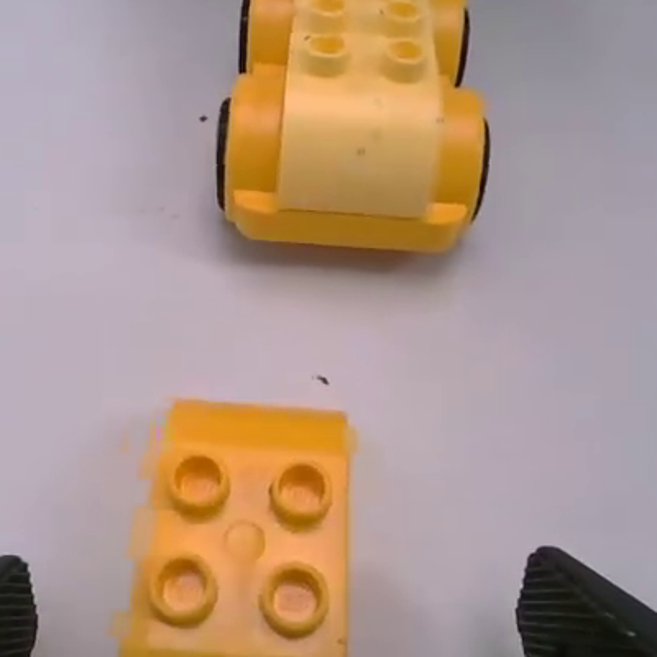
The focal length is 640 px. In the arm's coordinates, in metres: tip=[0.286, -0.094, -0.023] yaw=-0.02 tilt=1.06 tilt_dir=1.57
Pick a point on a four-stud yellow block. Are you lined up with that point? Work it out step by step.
Four-stud yellow block: pixel (242, 570)
Going straight down, the gripper lands at: (278, 587)
Gap right in the image ≈ -0.005 m
Gap up in the image ≈ 0.001 m
Image right, in the arm's axes = (cos(yaw), sin(yaw)) = (cos(-0.02), sin(-0.02)) = (1.000, -0.020)
Image up, in the arm's axes = (-sin(yaw), cos(yaw)) = (0.020, 1.000)
Move = gap right * image right + gap up * image up = -0.005 * (1.000, -0.020) + 0.001 * (0.020, 1.000) = (-0.005, 0.001) m
Goal = tip + move = (0.286, -0.094) + (-0.005, 0.001) = (0.281, -0.093) m
Length of the move = sqrt((-0.005)^2 + 0.001^2) = 0.005 m
Lined up (within 0.02 m)? 0.005 < 0.02, so yes
